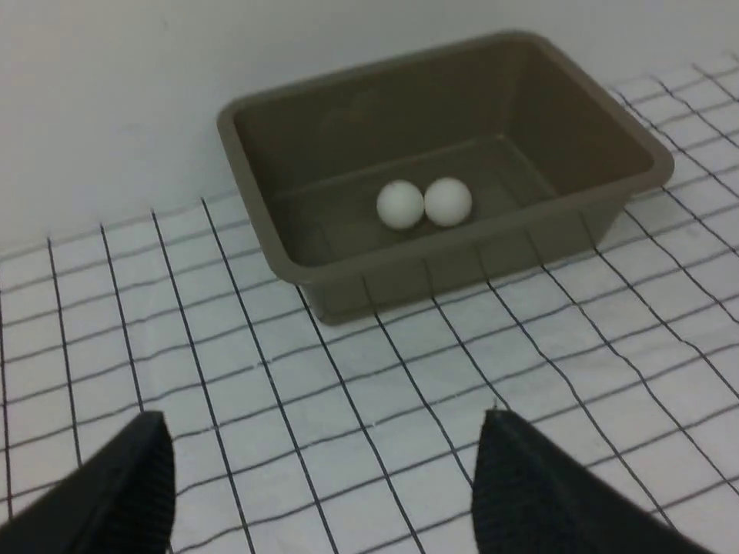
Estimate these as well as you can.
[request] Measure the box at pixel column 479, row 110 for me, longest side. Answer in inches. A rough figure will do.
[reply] 11
